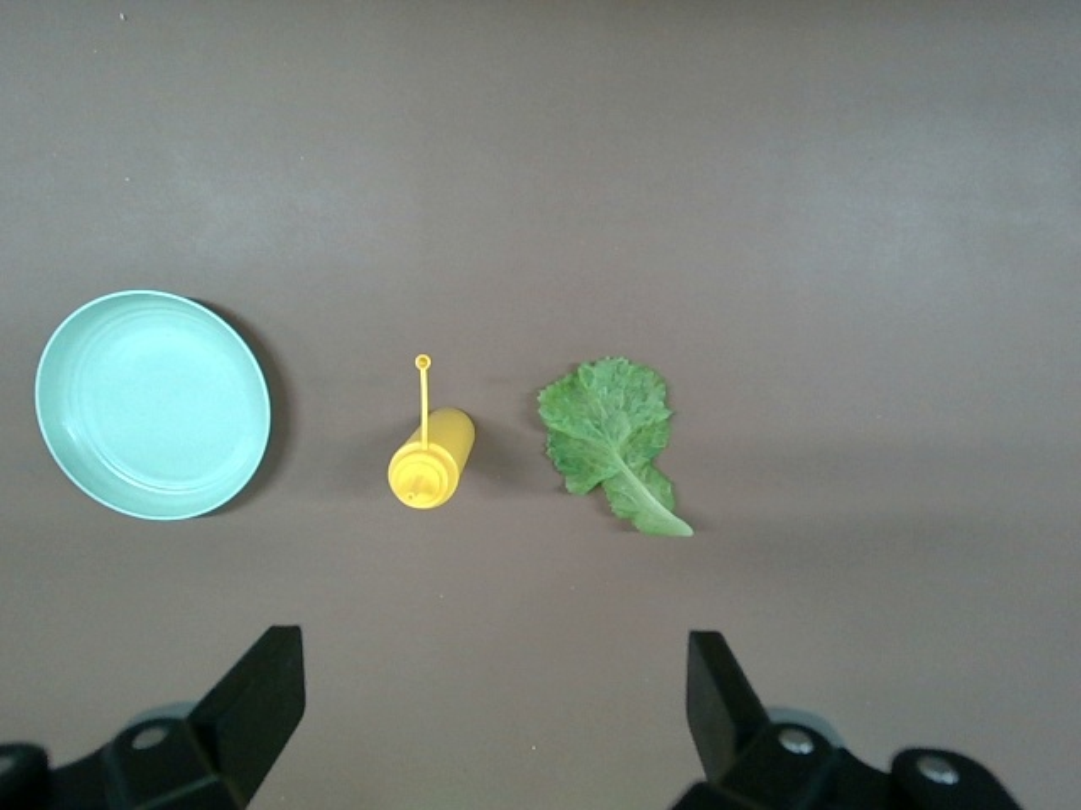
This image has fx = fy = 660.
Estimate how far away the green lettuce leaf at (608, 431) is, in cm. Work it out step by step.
True size ~ 13.7 cm
Opposite edges: (596, 361), (623, 516)
Size in the image = sqrt((623 - 596)**2 + (516 - 361)**2) = 157 px
Distance from the camera = focal length * true size / size in the image = 660 * 13.7 / 157 = 57.6 cm
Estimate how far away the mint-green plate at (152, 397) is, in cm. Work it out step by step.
True size ~ 19.6 cm
Opposite edges: (36, 405), (269, 405)
Size in the image = 269 - 36 = 233 px
Distance from the camera = focal length * true size / size in the image = 660 * 19.6 / 233 = 55.5 cm
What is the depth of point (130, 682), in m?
0.618
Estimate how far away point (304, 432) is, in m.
0.578
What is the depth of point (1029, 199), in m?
0.545
